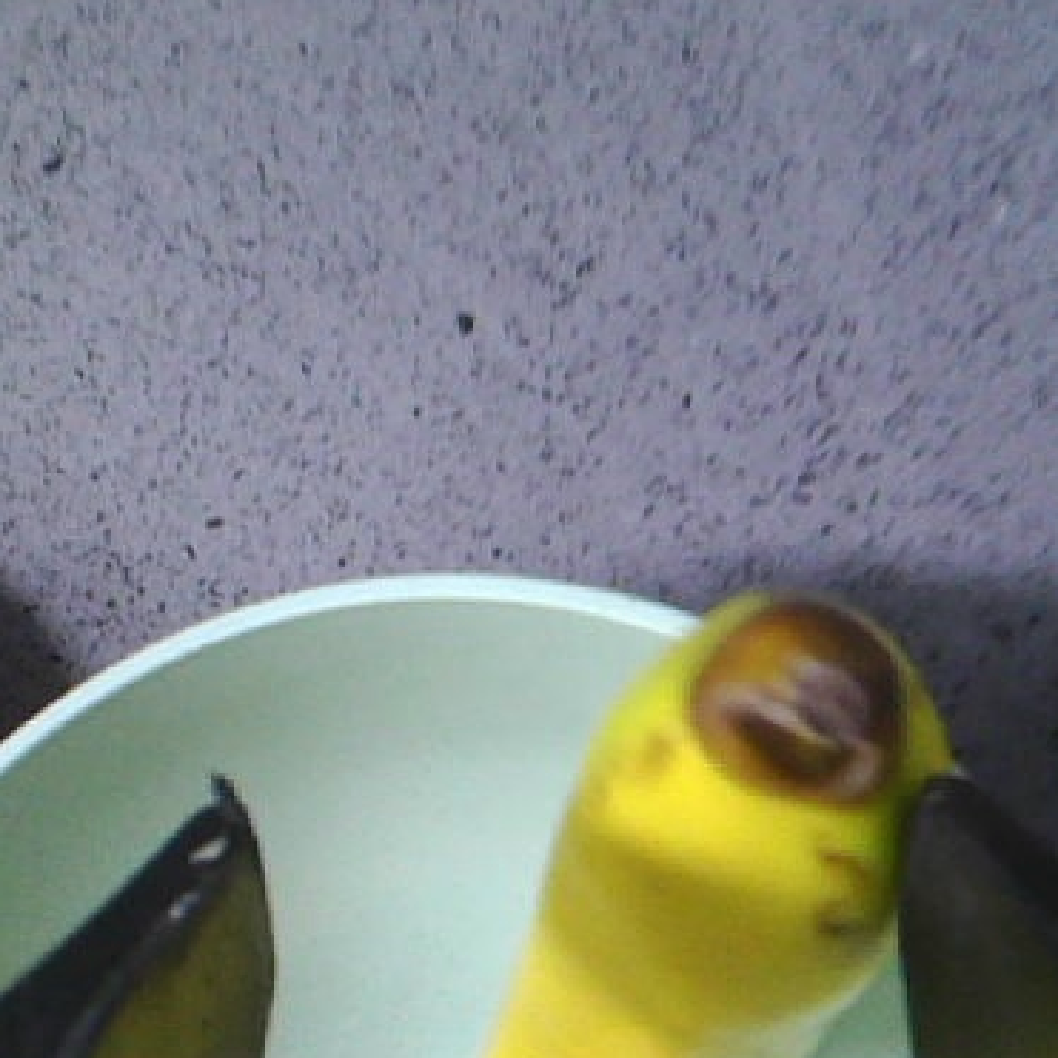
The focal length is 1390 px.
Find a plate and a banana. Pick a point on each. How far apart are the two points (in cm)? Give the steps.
Plate: at (394, 722), depth ≈ 20.4 cm
Banana: at (720, 894), depth ≈ 12.6 cm
Gap across the image ≈ 3.9 cm
Depth gap = 20.4 - 12.6 = 7.8 cm
Distance = √(gap across the image² + depth gap²) = √(3.9² + 7.8²) = 8.7 cm
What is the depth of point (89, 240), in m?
0.350
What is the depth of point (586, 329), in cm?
29.5
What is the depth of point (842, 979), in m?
0.129
